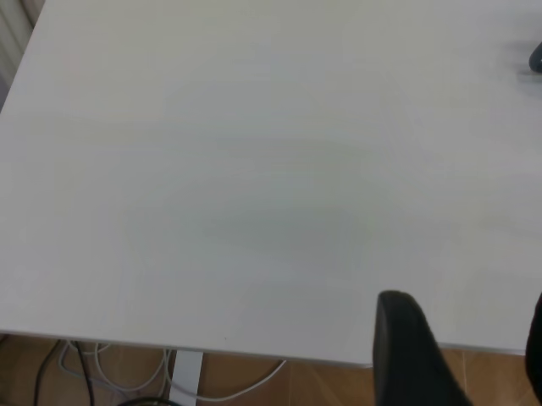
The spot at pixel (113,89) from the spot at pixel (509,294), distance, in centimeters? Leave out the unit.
45.1
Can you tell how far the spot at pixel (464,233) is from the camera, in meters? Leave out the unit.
0.491
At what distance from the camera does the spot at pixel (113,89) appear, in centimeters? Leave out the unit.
57.5
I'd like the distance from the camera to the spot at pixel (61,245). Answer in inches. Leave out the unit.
19.2
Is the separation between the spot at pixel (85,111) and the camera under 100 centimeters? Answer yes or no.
yes
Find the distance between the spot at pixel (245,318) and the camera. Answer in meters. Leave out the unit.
0.451
